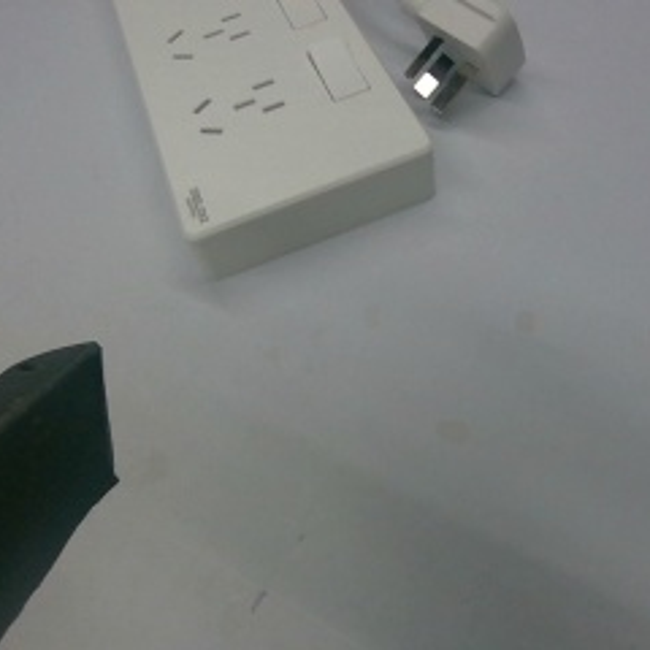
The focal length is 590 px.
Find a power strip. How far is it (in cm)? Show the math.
Location: (293, 142)
Edge pixels: (158, 141), (384, 72)
Size in the image = √((384 − 158)² + (141 − 72)²) = 236 px
Real size ≈ 8.3 cm
Depth = focal length × real size / size in the image = 590 × 8.3 / 236 = 20.8 cm
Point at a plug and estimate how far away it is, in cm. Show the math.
Location: (472, 52)
Edge pixels: (417, 57), (523, 53)
Size in the image = √((523 − 417)² + (57 − 53)²) = 106 px
Real size ≈ 3.8 cm
Depth = focal length × real size / size in the image = 590 × 3.8 / 106 = 21.2 cm
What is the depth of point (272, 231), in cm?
19.4
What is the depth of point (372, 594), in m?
0.152
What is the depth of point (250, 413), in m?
0.180
